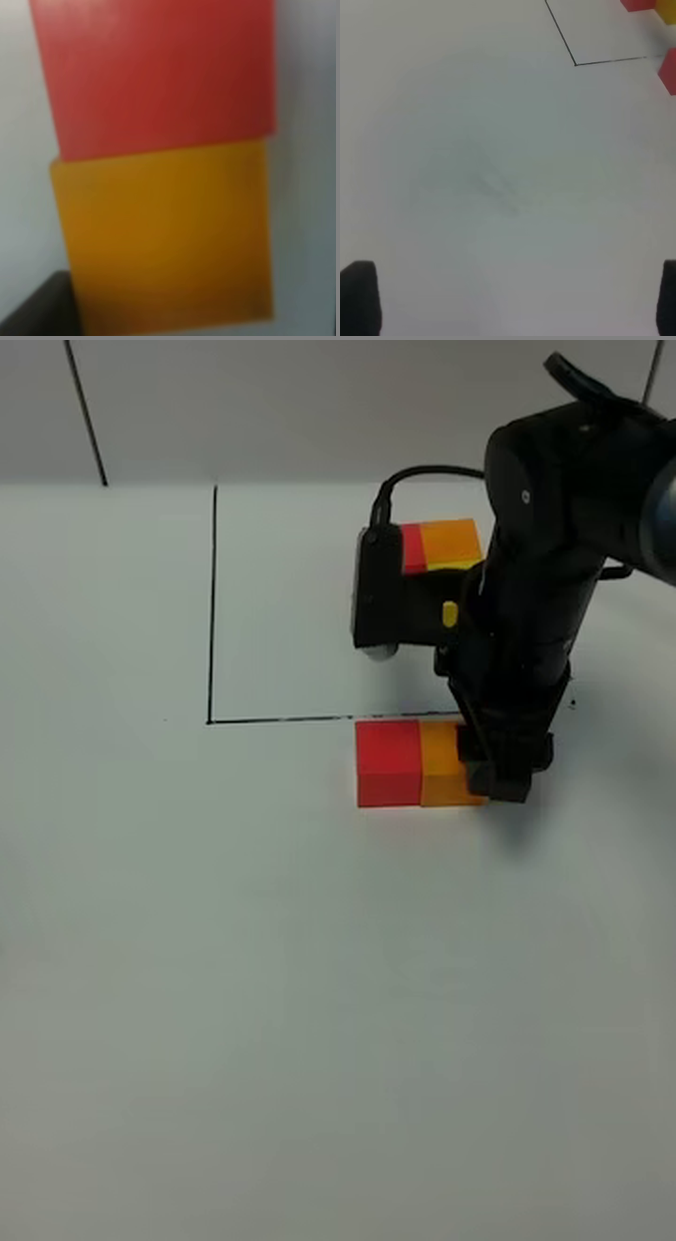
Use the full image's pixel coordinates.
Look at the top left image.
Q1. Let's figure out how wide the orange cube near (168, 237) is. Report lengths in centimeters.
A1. About 4 cm

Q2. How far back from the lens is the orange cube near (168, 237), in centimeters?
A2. About 10 cm

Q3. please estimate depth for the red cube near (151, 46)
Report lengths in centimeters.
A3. About 9 cm

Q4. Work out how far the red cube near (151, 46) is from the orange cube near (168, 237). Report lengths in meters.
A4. About 0.03 m

